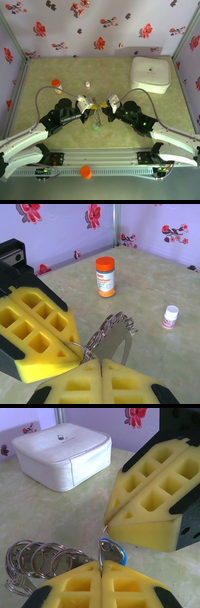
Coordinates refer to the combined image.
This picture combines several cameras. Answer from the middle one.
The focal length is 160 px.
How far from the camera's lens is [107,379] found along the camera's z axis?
69mm

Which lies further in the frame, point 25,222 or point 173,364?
point 25,222

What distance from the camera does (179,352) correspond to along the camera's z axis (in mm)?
334

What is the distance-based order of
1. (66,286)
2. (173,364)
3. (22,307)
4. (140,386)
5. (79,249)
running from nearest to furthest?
(140,386) < (22,307) < (173,364) < (66,286) < (79,249)

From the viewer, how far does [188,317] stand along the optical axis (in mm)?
407

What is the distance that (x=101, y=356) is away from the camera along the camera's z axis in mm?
132

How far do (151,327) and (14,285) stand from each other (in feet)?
1.125

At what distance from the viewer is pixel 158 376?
0.984ft

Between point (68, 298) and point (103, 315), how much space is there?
0.134 meters

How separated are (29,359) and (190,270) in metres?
0.622

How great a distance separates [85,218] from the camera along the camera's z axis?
0.707m

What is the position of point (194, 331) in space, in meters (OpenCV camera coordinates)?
(0.216, 0.064, 0.373)

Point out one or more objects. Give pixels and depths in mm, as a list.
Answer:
- flat metal plate [120, 339]: 155 mm

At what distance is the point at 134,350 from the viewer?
0.346 meters

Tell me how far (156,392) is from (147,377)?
0.038ft

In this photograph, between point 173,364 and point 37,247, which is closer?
point 173,364

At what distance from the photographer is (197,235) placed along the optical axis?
1.780 feet

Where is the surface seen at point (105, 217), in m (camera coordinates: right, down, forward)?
(0.029, -0.412, 0.765)
